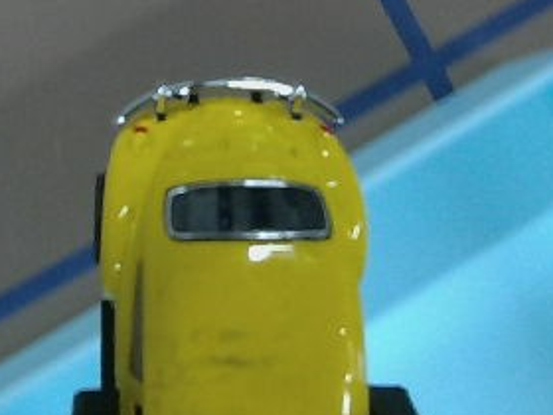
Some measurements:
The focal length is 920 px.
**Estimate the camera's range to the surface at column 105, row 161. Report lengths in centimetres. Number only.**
37.3

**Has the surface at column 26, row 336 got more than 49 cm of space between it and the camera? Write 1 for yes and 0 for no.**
0

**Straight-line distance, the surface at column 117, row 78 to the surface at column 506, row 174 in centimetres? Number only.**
16.8

